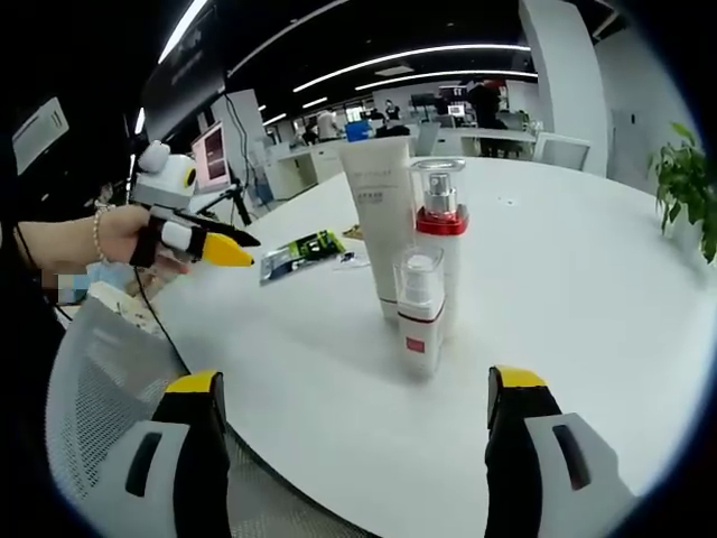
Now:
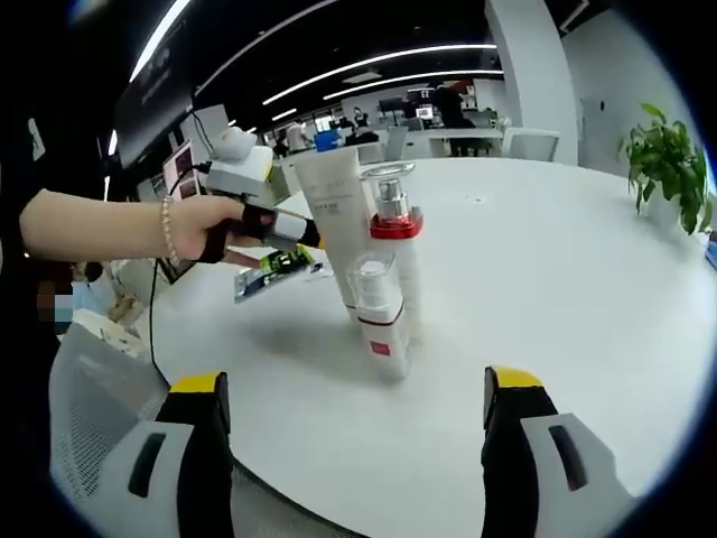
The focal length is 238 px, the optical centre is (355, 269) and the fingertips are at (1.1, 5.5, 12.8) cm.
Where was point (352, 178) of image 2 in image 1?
[399, 169]
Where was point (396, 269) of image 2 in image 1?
[442, 266]
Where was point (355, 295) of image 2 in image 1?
[398, 289]
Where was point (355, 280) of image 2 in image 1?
[401, 274]
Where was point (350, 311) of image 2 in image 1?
[384, 304]
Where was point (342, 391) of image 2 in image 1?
[365, 384]
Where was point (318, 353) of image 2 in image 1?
[345, 344]
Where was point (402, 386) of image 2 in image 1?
[430, 384]
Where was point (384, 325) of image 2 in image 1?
[425, 322]
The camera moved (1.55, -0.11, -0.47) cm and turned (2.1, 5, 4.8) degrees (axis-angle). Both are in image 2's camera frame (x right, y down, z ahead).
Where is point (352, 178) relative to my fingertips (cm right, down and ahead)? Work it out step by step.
Same point in image 1: (399, 169)
Lens distortion: too large to triangulate
Depth ≈ 17.3 cm
Right of the camera ≈ -0.2 cm
Down from the camera ≈ -6.9 cm
Offset = (right, down, depth) − fingertips = (-0.2, -6.9, 17.3) − (1.1, 5.5, 12.8) = (-1.3, -12.4, 4.5) cm
Would closing now pinch that exact spot? no
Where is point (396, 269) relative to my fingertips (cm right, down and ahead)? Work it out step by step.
Same point in image 1: (442, 266)
Lens distortion: too large to triangulate
Depth ≈ 14.9 cm
Right of the camera = (x − centre x) × depth ÷ focal length = (396 − 355) × 14.9 ÷ 238 = 2.6 cm
Down from the camera = (y − centre y) × depth ÷ focal length = (269 − 269) × 14.9 ÷ 238 = 0.0 cm
Offset = (right, down, depth) − fingertips = (2.6, 0.0, 14.9) − (1.1, 5.5, 12.8) = (1.5, -5.5, 2.1) cm
Would closing now pinch that exact spot? no
